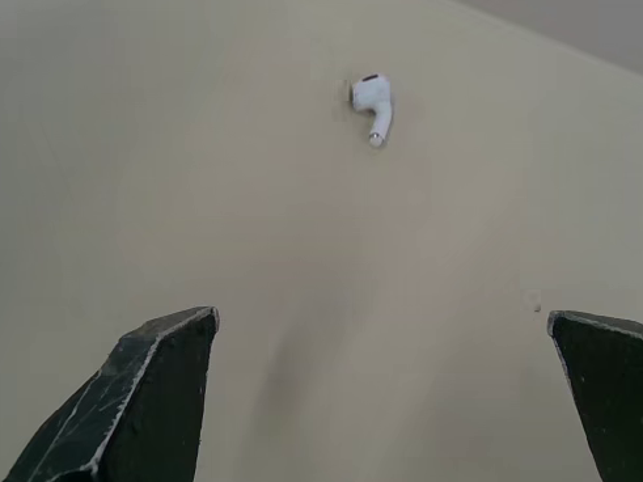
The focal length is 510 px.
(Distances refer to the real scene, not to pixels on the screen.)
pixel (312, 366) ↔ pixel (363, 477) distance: 0.031 meters.
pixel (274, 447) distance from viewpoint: 0.121 meters.
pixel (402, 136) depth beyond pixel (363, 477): 0.068 meters.
